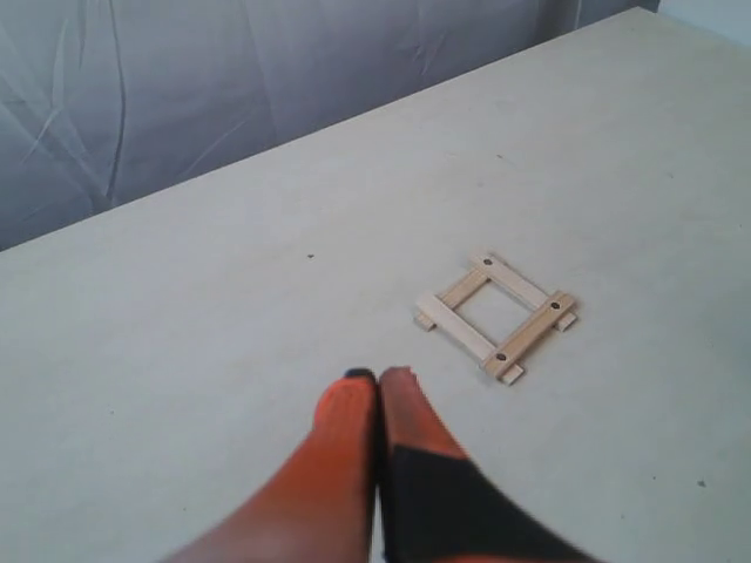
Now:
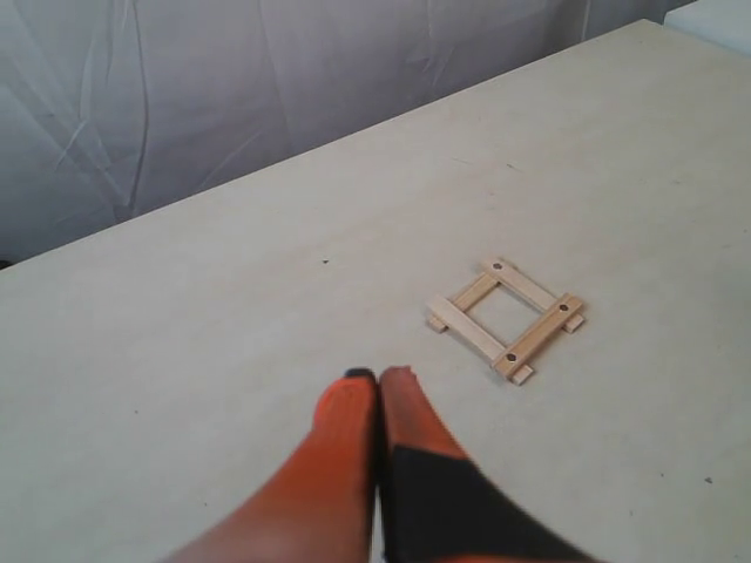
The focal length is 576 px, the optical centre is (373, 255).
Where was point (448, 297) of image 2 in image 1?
[437, 294]
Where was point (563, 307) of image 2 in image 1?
[555, 305]
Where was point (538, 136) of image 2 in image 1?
[529, 127]
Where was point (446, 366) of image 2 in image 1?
[434, 366]
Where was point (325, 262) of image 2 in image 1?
[310, 257]
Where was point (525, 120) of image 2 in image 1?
[516, 110]
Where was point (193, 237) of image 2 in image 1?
[172, 230]
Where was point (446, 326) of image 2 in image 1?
[434, 324]
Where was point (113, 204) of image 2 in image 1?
[90, 194]
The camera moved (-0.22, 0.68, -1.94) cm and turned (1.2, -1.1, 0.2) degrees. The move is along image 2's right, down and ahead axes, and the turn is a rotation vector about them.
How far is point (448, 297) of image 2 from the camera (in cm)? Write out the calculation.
Same point in image 1: (437, 294)
Lens distortion: small
Without the rotation = (437, 294) rotated by (-1.2, 1.1, -0.2) degrees = (448, 306)
Shift in y = 306 - 297 = 9 px, too small to triangulate
Depth by eye ≈ 55.8 cm
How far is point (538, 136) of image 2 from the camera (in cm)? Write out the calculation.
Same point in image 1: (529, 127)
Lens distortion: small
Without the rotation = (529, 127) rotated by (-1.2, 1.1, -0.2) degrees = (540, 138)
Shift in x = 540 - 538 = 2 px, too small to triangulate
Depth by eye ≈ 74.8 cm
